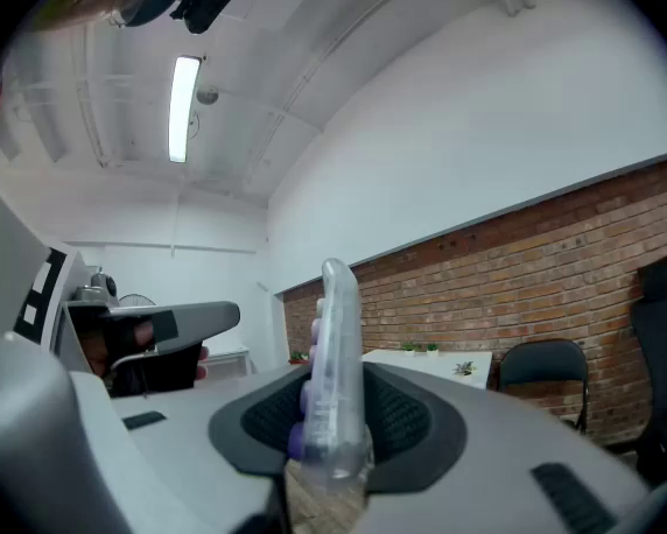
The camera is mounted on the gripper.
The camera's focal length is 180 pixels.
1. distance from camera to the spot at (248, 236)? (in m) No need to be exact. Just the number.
2.6
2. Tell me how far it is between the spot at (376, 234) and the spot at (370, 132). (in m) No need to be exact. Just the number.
0.9
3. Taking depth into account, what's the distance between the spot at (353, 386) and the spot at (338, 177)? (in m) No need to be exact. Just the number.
1.6
